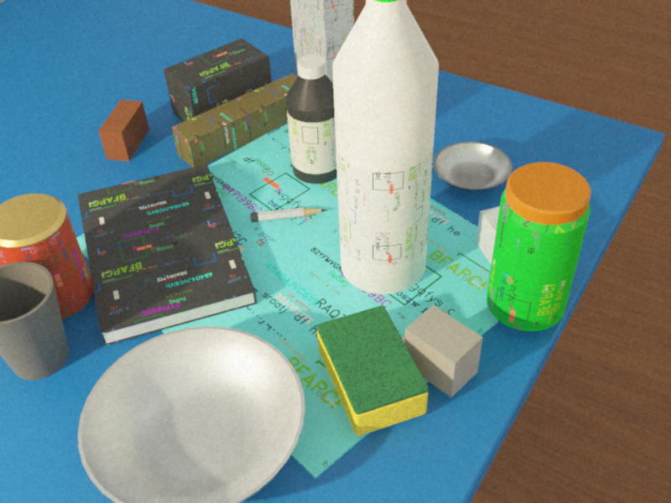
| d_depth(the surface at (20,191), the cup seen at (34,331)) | 0.250 metres. |
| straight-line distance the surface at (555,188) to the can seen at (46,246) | 0.453 metres. |
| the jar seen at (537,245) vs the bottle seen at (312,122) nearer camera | The jar. |
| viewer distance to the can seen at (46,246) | 0.699 metres. |
